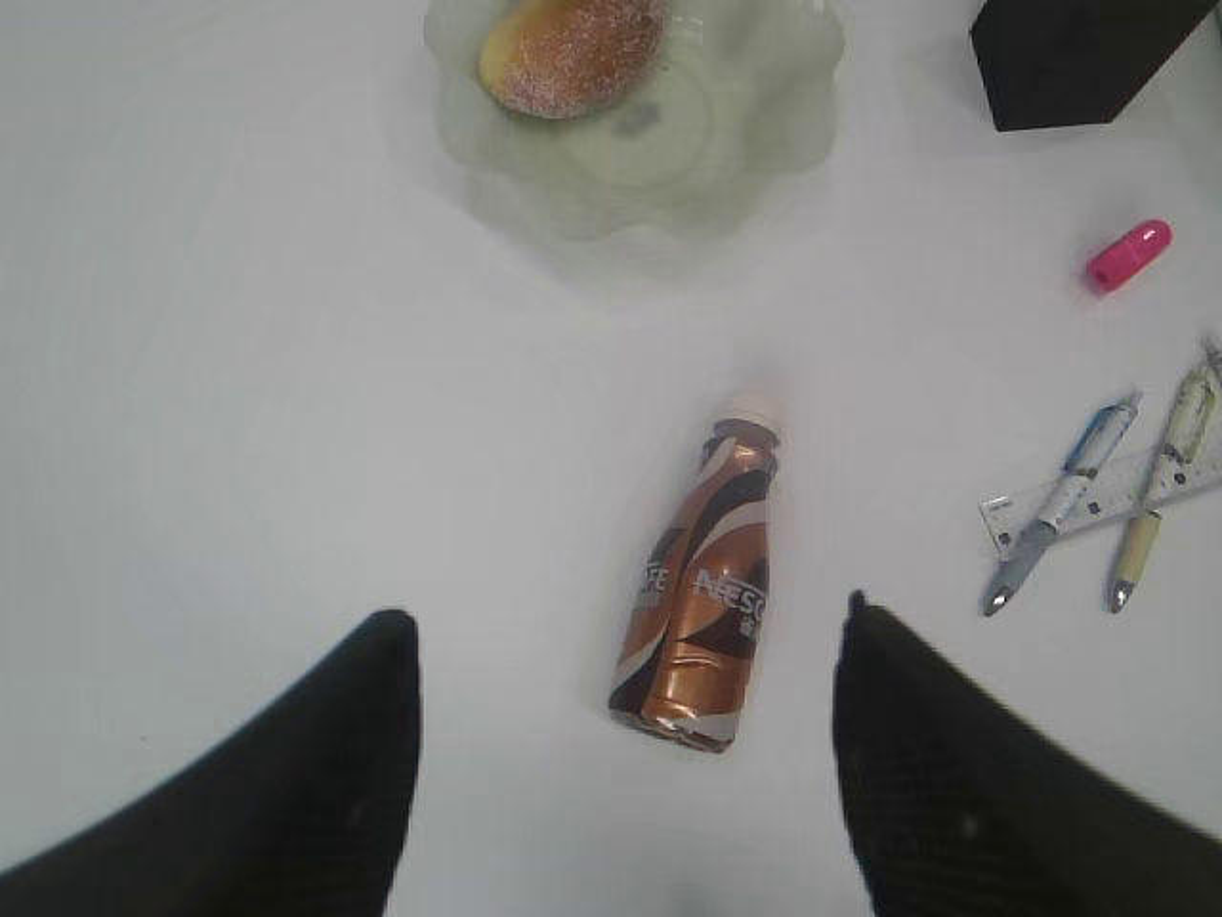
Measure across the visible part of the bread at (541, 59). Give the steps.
Physical size ≈ 9.5 cm
Edges: (480, 59), (655, 59)
Size in pixels = 655 - 480 = 175 px
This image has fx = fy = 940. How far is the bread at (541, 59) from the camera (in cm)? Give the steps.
Distance = focal length * physical size / size in pixels = 940 * 9.5 / 175 = 51.0 cm
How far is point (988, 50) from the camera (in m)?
0.549
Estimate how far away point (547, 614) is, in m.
0.453
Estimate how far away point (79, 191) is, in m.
0.507
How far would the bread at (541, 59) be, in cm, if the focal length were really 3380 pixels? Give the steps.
Distance = focal length * physical size / size in pixels = 3380 * 9.5 / 175 = 183.5 cm
